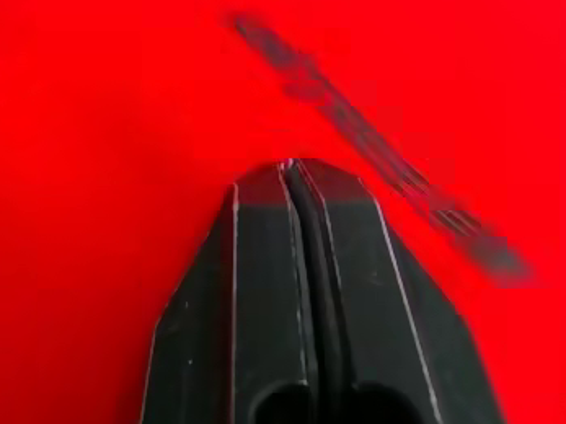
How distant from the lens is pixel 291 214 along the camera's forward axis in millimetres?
73

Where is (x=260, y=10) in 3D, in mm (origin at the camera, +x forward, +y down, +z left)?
(125, -40, 4)

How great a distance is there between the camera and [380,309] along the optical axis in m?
0.063

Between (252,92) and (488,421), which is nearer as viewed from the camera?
(488,421)

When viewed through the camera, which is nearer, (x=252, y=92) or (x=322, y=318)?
(x=322, y=318)

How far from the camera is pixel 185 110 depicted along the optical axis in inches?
4.24

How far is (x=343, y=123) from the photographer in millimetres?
111

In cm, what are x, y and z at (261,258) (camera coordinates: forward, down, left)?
(6.7, 0.5, 0.2)

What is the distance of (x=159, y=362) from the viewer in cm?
6.2

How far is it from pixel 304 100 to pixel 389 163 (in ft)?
0.061

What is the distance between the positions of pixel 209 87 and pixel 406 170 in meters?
0.037

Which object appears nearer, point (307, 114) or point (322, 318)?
point (322, 318)

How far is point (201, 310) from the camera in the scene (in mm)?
65

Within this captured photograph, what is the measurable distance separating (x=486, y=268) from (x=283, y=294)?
4.7 centimetres

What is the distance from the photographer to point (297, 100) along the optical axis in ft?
0.369

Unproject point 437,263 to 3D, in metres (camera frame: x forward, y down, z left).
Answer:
(0.098, 0.007, -0.023)

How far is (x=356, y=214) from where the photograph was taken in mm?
74

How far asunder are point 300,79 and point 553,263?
0.052 meters

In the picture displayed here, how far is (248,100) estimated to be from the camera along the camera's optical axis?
111 mm
